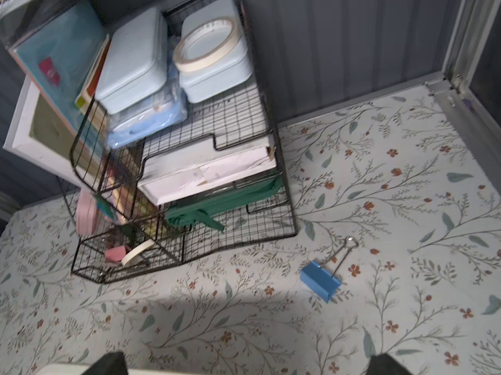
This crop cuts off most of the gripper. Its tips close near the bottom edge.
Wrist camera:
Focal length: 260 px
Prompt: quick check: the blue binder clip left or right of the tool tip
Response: Hmm, right.

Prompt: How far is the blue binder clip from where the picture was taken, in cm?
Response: It's 36.6 centimeters away.

